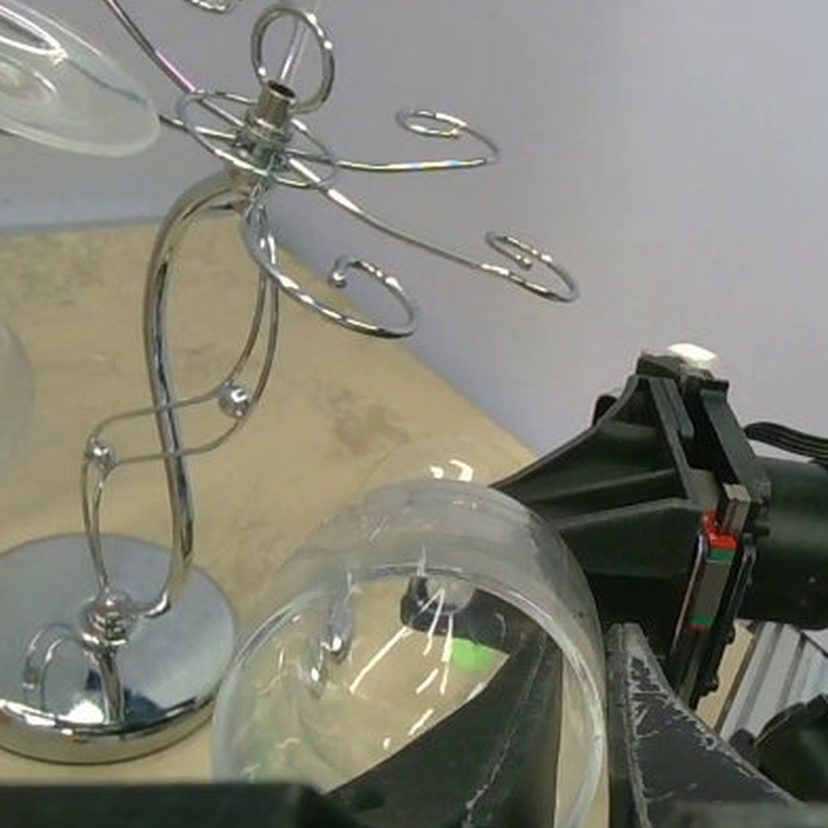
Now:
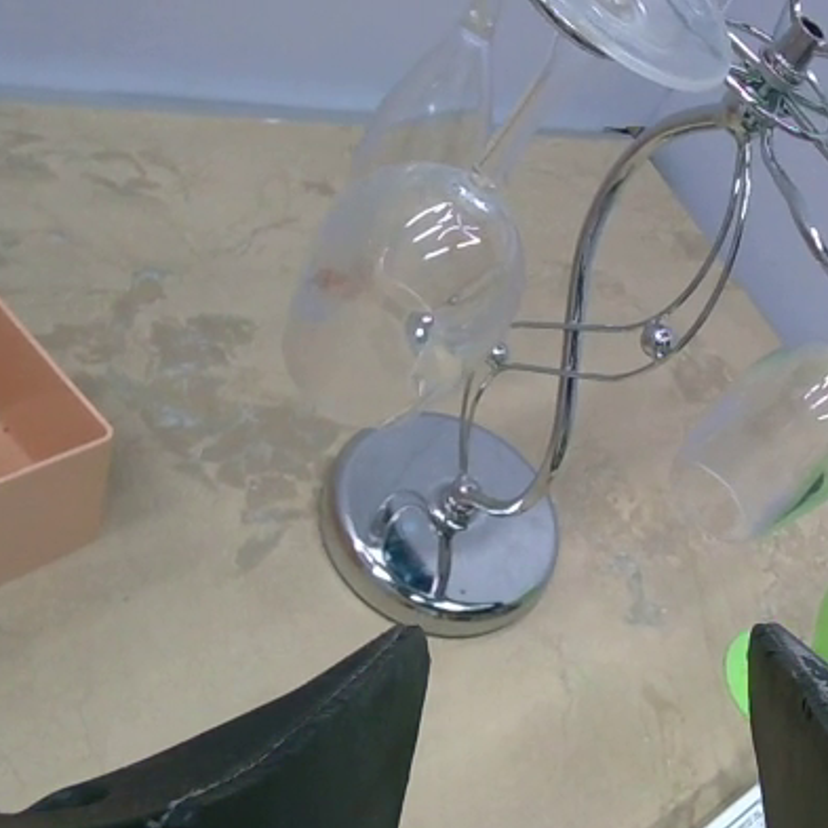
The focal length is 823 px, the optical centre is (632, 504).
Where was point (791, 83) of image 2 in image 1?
[281, 141]
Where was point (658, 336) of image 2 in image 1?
[234, 396]
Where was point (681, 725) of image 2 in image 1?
hidden
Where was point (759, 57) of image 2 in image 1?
[242, 122]
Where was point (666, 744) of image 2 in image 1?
hidden
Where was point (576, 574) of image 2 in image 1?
hidden
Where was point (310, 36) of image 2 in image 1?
out of view
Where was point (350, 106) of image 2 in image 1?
out of view
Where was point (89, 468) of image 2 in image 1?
out of view
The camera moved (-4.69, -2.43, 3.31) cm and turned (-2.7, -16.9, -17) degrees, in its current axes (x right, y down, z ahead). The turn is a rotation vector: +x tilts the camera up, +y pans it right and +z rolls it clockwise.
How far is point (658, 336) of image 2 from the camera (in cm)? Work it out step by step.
Match in image 1: (234, 396)
Lens distortion: small
With the camera's turn undone = (234, 396) rotated by (2.7, 16.9, 17) degrees = (547, 298)
Disparity in x = 547 - 658 = -111 px
Pixels from centre = 547 - 632 = -85 px
Depth = (focal length * move right - pixels from centre * move ahead) / disparity = (823 * (-4.69) - (-85) * 3.31) / (-111) = (-3859.87 - (-281.35)) / (-111) = -3578.52 / (-111) = 32.2 cm
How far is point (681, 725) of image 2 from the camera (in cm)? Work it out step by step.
Match in image 1: hidden, so can't triangulate
Depth ~ 52.4 cm
